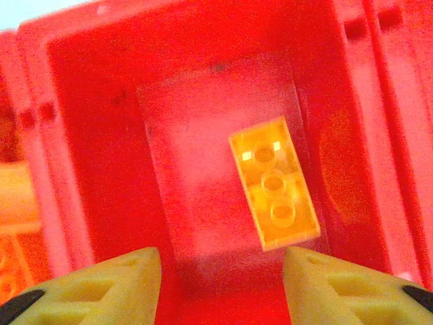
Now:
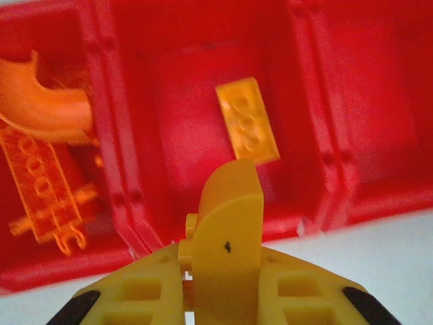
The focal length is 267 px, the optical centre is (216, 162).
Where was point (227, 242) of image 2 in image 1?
moved
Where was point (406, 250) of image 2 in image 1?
out of view
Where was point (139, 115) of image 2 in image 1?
[112, 197]
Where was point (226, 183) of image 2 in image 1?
moved
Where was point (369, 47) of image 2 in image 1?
out of view
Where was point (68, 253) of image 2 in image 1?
out of view
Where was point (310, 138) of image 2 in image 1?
[374, 248]
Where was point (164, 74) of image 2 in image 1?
[160, 111]
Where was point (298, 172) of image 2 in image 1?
hidden
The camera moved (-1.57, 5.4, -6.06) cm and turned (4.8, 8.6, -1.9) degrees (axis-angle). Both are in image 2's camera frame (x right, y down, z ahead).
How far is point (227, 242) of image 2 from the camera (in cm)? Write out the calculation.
Match in image 1: it moved, so can't triangulate
Estimated depth ≈ 6.8 cm
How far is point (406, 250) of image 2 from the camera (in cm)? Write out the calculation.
Match in image 1: out of view, so can't triangulate
Estimated depth ≈ 22.9 cm
